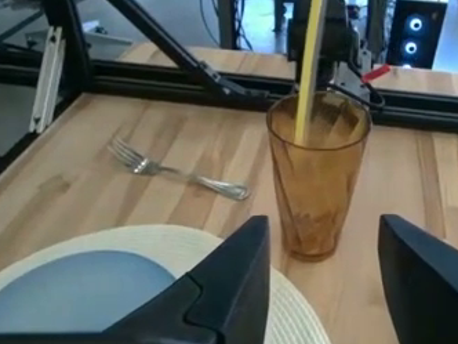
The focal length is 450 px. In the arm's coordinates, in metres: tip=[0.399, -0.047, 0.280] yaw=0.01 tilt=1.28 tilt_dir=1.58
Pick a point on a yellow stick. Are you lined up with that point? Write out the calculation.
Yellow stick: pixel (304, 105)
Going straight down, the gripper lands: below the image
Error right in the image ≈ 0.001 m
Error up in the image ≈ 0.258 m
Image right, in the arm's axes = (cos(yaw), sin(yaw)) = (cos(0.01), sin(0.01)) = (1.000, 0.010)
Image up, in the arm's axes = (-sin(yaw), cos(yaw)) = (-0.010, 1.000)
Move = error right * image right + error up * image up = 0.001 * (1.000, 0.010) + 0.258 * (-0.010, 1.000) = (-0.002, 0.258) m
New position = tip + move = (0.399, -0.047) + (-0.002, 0.258) = (0.397, 0.211) m
Length of the move = sqrt((-0.002)^2 + 0.258^2) = 0.258 m
Lined up (within 0.02 m)? 0.258 >= 0.02, so no
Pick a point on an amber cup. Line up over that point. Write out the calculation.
Amber cup: pixel (316, 165)
Going straight down, the gripper lands: below the image
Error right in the image ≈ 0.010 m
Error up in the image ≈ 0.216 m
Image right, in the arm's axes = (cos(yaw), sin(yaw)) = (cos(0.01), sin(0.01)) = (1.000, 0.010)
Image up, in the arm's axes = (-sin(yaw), cos(yaw)) = (-0.010, 1.000)
Move = error right * image right + error up * image up = 0.010 * (1.000, 0.010) + 0.216 * (-0.010, 1.000) = (0.008, 0.216) m
New position = tip + move = (0.399, -0.047) + (0.008, 0.216) = (0.407, 0.169) m
Length of the move = sqrt(0.008^2 + 0.216^2) = 0.216 m
Lined up to begin with (within 0.02 m)? 0.216 >= 0.02, so no
